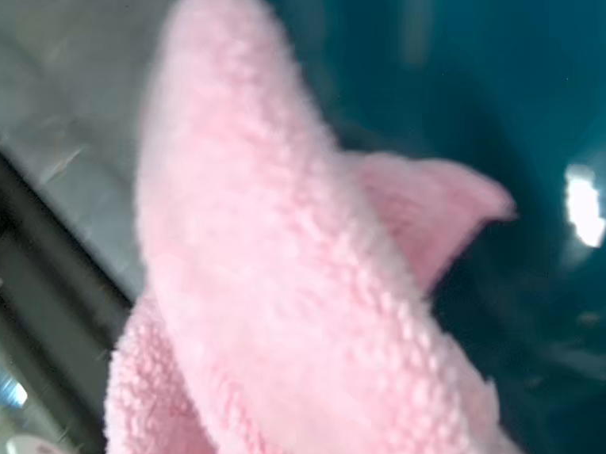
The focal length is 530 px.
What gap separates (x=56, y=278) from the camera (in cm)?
26.8

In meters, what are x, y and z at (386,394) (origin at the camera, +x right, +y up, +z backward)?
(0.011, -0.020, -0.068)

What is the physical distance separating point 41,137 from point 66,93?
0.023 metres

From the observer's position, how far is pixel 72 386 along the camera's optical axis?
259 mm

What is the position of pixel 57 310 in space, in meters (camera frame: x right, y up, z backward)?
(-0.106, -0.034, -0.266)

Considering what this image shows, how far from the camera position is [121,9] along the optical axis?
0.260 meters

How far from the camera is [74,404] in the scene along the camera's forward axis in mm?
257

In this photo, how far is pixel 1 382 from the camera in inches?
11.01

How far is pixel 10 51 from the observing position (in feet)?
0.971

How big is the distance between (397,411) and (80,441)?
0.220m

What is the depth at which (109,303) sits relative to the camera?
24.9 centimetres

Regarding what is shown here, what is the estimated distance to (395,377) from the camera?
67 millimetres

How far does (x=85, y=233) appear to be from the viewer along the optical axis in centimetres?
26.2

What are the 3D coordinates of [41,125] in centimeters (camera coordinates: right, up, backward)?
(-12.0, 4.6, -28.2)
